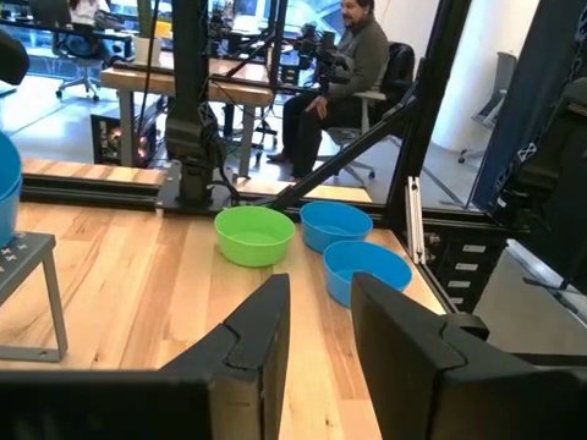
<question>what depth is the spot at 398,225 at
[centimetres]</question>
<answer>71.8 cm.</answer>
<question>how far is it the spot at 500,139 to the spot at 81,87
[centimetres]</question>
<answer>393.8 cm.</answer>
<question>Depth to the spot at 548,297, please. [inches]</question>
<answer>81.2 in.</answer>
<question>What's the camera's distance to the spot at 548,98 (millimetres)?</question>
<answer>2177 mm.</answer>
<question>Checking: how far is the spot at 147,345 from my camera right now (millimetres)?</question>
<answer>413 mm.</answer>
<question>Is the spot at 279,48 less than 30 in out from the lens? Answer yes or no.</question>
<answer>No.</answer>
